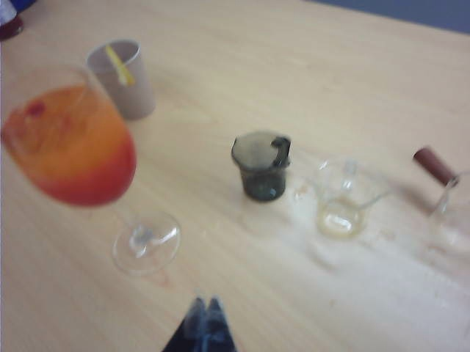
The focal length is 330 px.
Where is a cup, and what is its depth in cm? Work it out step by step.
Location: (134, 100)
Opposite edges: (103, 86), (146, 73)
Span in the image = sqrt((146 - 103)^2 + (86 - 73)^2) = 45 px
Physical span: about 6.1 cm
Depth = focal length * physical span / span in the image = 330 * 6.1 / 45 = 44.7 cm
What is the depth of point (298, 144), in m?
0.428
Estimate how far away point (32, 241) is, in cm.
38.4
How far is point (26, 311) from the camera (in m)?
0.331
